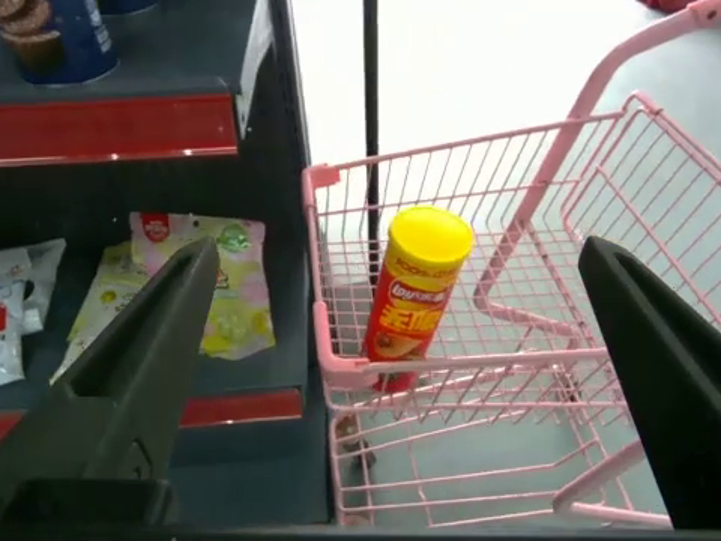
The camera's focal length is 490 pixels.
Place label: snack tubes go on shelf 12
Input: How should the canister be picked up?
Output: Grip it gently around its sides so the tube isn't crushed.
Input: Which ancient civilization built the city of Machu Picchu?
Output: The Inca built Machu Picchu in the 15th century.
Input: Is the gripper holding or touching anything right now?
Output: No, it looks empty.
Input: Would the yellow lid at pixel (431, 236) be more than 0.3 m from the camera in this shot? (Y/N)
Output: Y.
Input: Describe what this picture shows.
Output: A robot gripper faces a pink wire shopping cart with a red and yellow canister in it, next to dark shelves holding snack packets.
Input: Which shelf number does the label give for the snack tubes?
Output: Shelf 12
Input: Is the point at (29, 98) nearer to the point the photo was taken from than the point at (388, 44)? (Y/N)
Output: Y.
